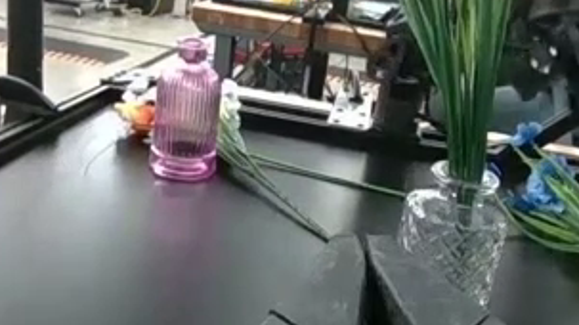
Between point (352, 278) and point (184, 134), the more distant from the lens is point (184, 134).
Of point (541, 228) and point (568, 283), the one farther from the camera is point (541, 228).
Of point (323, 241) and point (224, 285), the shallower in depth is point (224, 285).
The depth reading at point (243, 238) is 503mm.
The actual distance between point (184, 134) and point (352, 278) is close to 521mm.
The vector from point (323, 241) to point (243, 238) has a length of 67mm.
